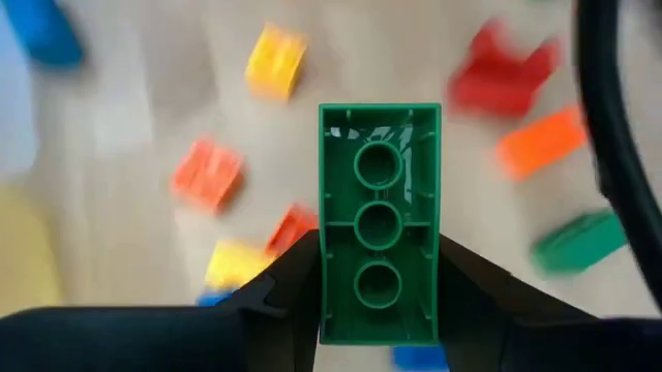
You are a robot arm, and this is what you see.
Q: A person stands opposite the camera, facing it. Is 'reach left from the green block near (x=380, y=138)' the right advice for getting the orange block near (x=536, y=146)?
A: yes
Q: If a flashlight at the green block near (x=380, y=138) were aimed straight at the orange block near (x=536, y=146), which way across the photo would its beam point, left or right?
A: right
Q: Stretching a string straight from the camera to each, which of the orange block near (x=536, y=146) or the green block near (x=380, y=138) needs less string?
A: the green block
Q: If the screen darkens row by row starting at the top, which of the green block near (x=380, y=138) or the small blue block near (x=415, y=357) goes dark first?
A: the green block
Q: Measuring distance in pixels from the image's bottom edge, which of the small blue block near (x=415, y=357) or the orange block near (x=536, y=146) is farther?
A: the orange block
